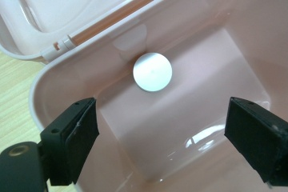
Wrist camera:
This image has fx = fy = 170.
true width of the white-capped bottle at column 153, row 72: 0.040 metres
